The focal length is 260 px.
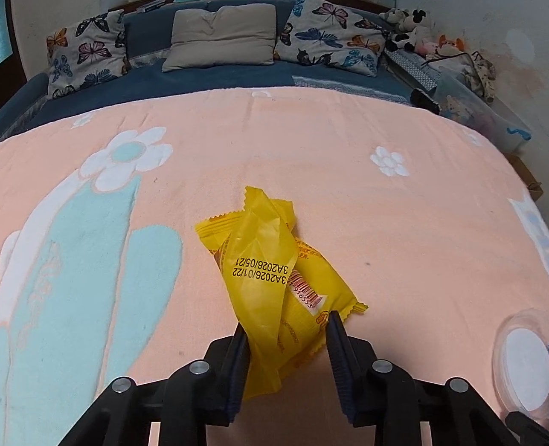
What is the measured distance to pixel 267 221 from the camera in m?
0.121

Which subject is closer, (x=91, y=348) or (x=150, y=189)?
(x=91, y=348)

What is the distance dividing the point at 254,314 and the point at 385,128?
0.269 metres

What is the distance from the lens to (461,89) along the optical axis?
0.755 m

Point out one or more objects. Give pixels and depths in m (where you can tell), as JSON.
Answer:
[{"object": "peach flowered blanket", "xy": [374, 227], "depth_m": 0.185}, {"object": "dish", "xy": [532, 363]}]

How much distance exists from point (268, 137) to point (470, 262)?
8.36 inches

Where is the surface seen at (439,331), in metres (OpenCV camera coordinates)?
(0.109, 0.069, 0.138)

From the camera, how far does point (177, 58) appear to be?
1139mm

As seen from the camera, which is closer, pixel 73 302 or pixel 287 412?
pixel 287 412

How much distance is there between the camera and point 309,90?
0.305 meters

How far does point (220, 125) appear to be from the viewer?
25.1 cm

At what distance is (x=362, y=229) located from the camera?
0.601 feet

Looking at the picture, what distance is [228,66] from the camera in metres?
1.164

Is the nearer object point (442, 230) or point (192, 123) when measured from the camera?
point (442, 230)

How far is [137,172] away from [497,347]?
1.084 feet

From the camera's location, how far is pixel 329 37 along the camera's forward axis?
1.180m

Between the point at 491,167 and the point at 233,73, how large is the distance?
1.155 meters

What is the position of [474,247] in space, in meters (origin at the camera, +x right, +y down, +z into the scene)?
(0.177, 0.016, 0.182)
